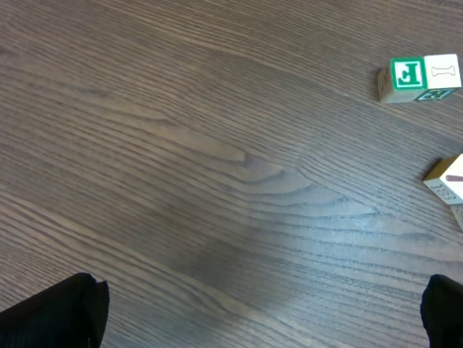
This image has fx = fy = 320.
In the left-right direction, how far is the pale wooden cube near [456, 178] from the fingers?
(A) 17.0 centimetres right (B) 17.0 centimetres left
(A) 17.0 centimetres right
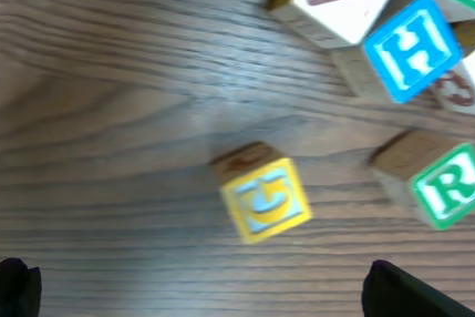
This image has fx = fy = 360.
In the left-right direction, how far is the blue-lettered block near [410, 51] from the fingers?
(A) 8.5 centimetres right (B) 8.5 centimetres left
(A) 8.5 centimetres right
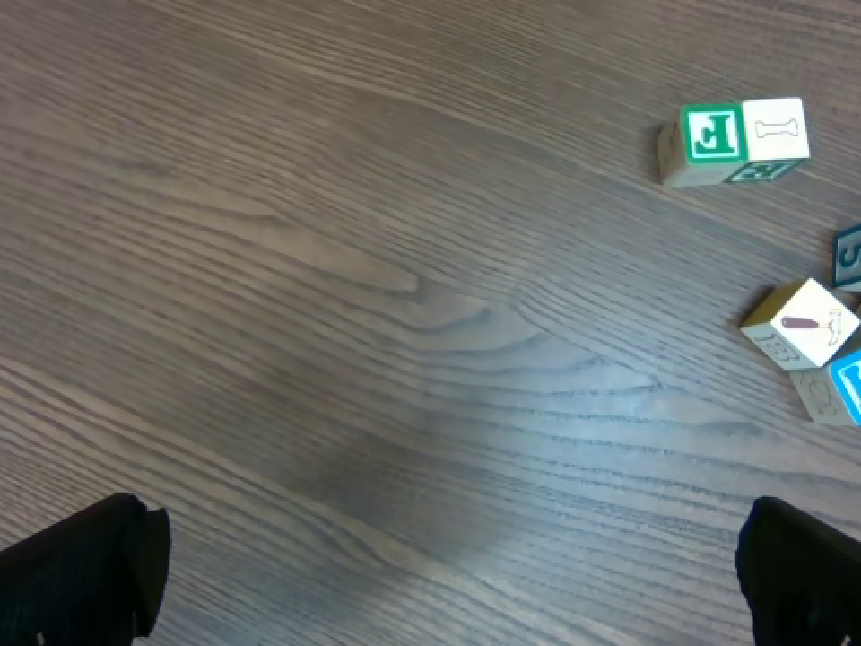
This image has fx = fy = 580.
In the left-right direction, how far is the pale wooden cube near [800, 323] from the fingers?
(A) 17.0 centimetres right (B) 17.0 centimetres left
(A) 17.0 centimetres right
